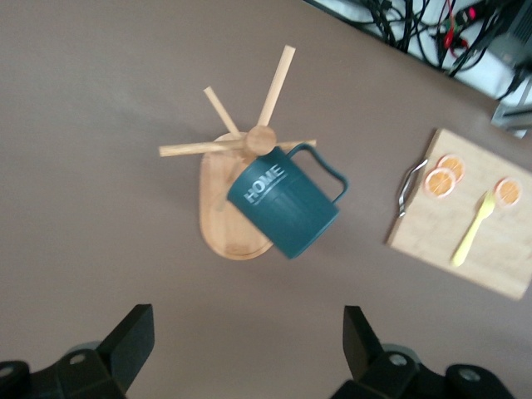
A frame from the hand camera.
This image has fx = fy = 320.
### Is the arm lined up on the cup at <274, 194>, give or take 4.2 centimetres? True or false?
False

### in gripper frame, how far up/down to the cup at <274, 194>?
5.7 centimetres up

